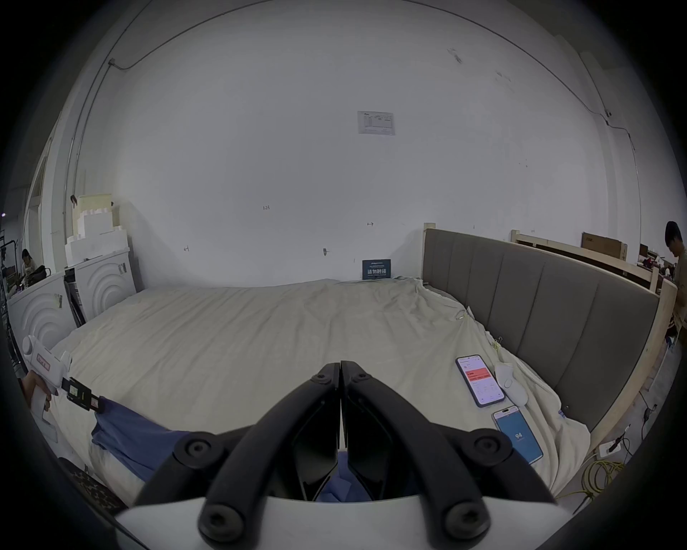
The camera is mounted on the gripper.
Compute the depth of point (448, 168) in camera coordinates. I need it in millimetres. A rough figure will do. Don't use digits.
Answer: one thousand seventy-six millimetres
What is the distance between the camera and point (325, 357) in millimetres? A rough figure will do. Don't use digits.
Answer: five hundred thirty millimetres
Guess how far point (432, 155) is from the lens. I need it in millimetres. A rough figure will do. Don't use digits.
Answer: one thousand fifty-three millimetres
